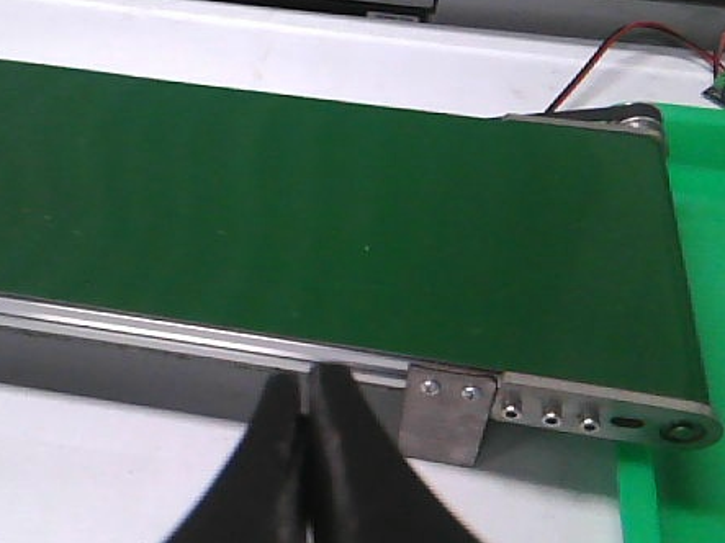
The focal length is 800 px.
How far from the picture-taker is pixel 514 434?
0.38 m

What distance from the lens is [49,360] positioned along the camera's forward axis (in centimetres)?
35.4

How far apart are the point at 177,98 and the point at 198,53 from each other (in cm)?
15.2

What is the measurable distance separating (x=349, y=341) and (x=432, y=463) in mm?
82

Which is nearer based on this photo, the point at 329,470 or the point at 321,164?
the point at 329,470

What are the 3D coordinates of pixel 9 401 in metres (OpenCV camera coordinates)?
(-0.162, 0.060, 0.366)

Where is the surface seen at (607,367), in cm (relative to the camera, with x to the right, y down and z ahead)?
(9.2, 3.5, 31.6)

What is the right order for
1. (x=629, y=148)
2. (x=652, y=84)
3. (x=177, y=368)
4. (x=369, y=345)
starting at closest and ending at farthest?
1. (x=369, y=345)
2. (x=177, y=368)
3. (x=629, y=148)
4. (x=652, y=84)

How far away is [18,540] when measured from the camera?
1.075 ft

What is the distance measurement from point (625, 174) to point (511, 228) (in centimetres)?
6.8

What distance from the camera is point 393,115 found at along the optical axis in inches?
15.79

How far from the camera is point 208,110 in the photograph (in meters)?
0.40

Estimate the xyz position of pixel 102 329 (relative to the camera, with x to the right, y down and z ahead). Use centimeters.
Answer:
(-10.5, 2.4, 32.2)

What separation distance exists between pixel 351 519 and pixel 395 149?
1.048 ft

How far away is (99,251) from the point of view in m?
0.34

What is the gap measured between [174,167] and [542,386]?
0.618ft

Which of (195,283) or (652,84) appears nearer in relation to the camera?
(195,283)

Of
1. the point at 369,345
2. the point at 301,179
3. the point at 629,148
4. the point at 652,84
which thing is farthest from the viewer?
the point at 652,84

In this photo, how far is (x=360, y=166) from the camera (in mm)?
377

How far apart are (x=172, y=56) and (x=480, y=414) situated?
33.9cm

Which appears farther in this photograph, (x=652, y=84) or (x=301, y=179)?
(x=652, y=84)

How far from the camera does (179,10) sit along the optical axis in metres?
0.57

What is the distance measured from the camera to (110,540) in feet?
1.09
